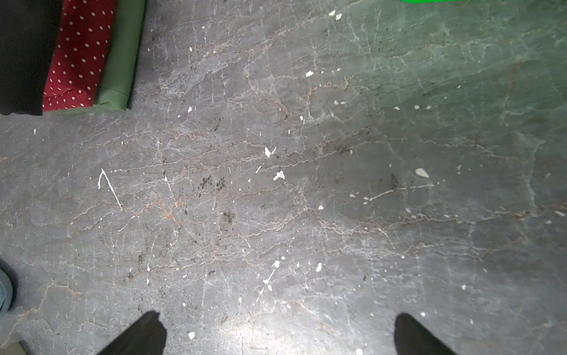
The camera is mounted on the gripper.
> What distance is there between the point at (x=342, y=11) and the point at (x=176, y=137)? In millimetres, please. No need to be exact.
about 201 mm
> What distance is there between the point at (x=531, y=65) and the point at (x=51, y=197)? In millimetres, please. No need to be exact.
about 541 mm
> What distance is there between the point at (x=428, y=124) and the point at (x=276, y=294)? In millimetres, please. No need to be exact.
about 171 mm
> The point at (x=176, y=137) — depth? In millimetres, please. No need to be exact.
about 264 mm
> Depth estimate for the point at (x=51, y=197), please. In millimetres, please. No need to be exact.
about 340 mm
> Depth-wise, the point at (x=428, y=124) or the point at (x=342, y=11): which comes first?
the point at (x=428, y=124)
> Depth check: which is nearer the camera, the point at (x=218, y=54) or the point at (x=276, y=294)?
the point at (x=276, y=294)
